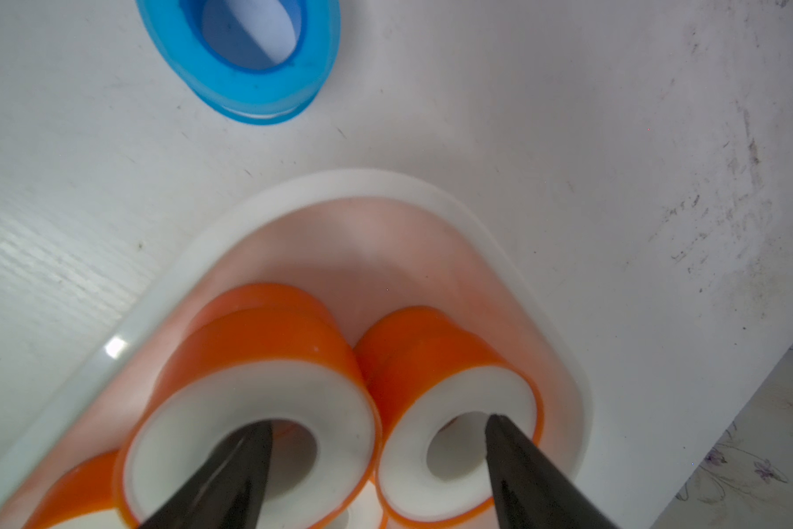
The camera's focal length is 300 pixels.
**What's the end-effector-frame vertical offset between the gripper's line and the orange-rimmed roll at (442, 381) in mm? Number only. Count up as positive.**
10

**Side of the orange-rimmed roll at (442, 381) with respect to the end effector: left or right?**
right

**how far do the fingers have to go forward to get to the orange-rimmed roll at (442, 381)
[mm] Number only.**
10

